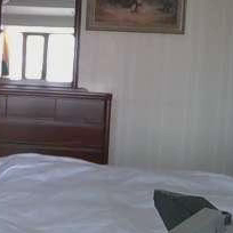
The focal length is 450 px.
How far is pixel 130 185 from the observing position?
1.433m

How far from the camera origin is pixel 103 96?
3.303 metres

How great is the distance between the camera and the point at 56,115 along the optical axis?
3.264 m

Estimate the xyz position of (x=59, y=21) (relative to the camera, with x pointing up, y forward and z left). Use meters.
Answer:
(0.781, 3.645, 0.463)

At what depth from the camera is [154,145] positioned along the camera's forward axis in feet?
12.695

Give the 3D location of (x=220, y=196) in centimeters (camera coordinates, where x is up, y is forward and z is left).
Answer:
(-23.6, 141.9, -29.8)

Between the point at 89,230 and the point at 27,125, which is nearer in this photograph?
the point at 89,230

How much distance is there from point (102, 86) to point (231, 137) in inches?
44.83

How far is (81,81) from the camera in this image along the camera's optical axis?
3.744 meters

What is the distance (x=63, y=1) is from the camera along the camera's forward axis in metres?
3.632

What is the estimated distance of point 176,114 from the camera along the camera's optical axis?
12.717 ft

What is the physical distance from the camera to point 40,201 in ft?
3.849

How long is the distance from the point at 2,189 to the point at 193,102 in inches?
108.84

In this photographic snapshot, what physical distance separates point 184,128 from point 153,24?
89.3 cm

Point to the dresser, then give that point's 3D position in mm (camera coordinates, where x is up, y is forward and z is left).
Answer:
(29, 122), at (-47, 3234, 636)

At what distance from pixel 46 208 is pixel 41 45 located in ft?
8.830
